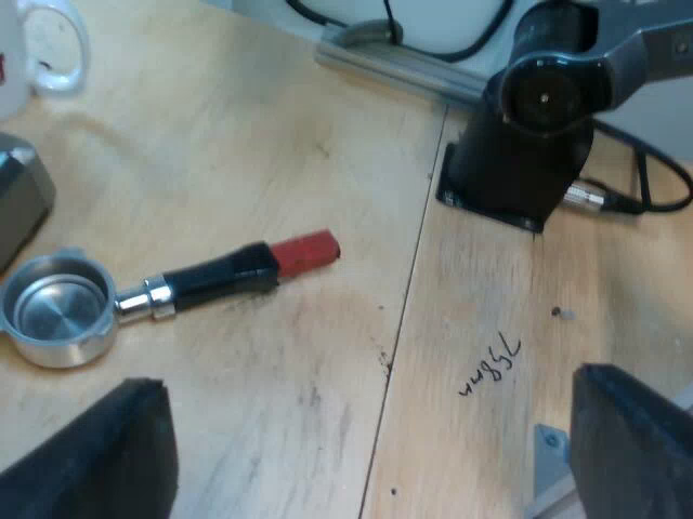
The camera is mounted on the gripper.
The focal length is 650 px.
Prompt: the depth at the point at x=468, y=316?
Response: 18.8 inches

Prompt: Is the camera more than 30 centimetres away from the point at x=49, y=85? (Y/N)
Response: Y

